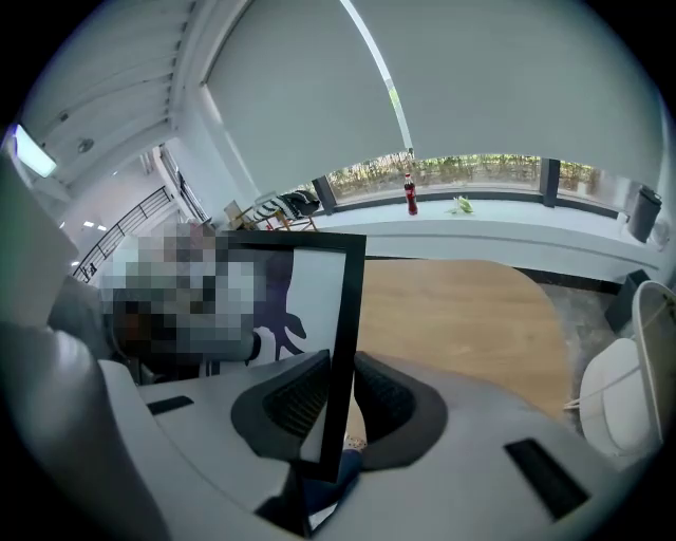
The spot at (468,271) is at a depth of 419 mm.
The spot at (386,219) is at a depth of 1033 mm.
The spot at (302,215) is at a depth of 1172 mm.
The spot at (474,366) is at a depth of 241 mm.
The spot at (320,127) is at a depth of 918 mm.
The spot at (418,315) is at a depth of 386 mm.
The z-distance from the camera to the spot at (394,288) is 484 mm.
